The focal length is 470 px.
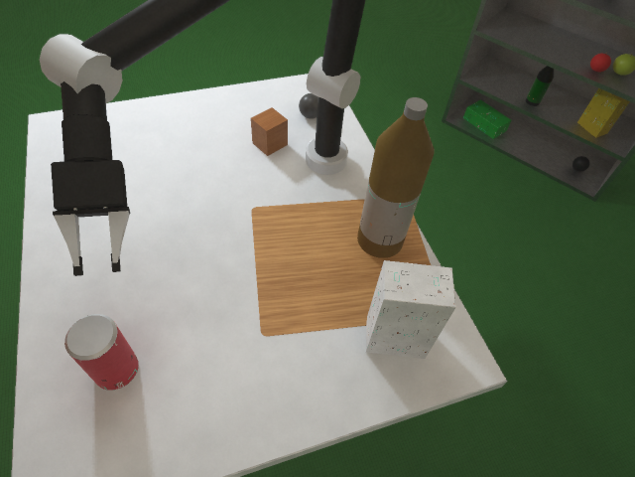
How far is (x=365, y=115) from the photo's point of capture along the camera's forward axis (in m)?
2.237

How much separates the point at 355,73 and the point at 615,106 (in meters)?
1.398

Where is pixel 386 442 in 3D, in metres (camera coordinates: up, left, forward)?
(-0.591, -0.200, 1.354)

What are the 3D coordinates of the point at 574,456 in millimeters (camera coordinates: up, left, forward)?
(-634, -749, 1359)

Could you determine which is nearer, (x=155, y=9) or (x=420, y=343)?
(x=155, y=9)

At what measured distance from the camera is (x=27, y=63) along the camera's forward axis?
2339 millimetres

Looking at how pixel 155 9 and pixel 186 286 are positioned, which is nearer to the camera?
pixel 155 9

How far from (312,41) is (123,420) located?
2371 millimetres

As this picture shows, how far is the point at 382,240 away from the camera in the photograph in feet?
2.707

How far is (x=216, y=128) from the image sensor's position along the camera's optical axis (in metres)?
1.056

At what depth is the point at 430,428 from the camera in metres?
1.384

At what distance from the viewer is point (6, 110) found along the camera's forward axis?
2119mm

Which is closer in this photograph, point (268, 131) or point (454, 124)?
point (268, 131)

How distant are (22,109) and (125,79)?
0.476m

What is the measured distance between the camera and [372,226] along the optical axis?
808 mm

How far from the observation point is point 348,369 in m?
0.736

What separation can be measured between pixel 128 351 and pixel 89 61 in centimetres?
39.2
